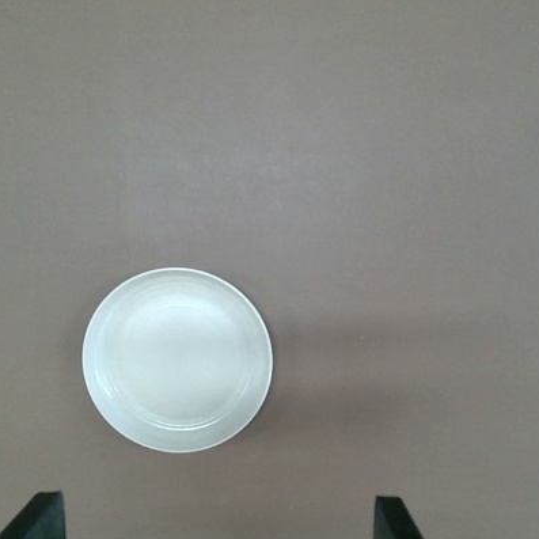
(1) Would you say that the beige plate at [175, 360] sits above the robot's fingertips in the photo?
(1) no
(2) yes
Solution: 2
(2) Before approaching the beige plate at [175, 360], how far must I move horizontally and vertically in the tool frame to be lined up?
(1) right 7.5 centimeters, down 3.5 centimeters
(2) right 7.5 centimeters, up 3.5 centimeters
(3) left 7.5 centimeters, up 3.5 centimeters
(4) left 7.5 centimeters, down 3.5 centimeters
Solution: 4
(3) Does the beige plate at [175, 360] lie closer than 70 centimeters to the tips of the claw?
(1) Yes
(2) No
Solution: 1
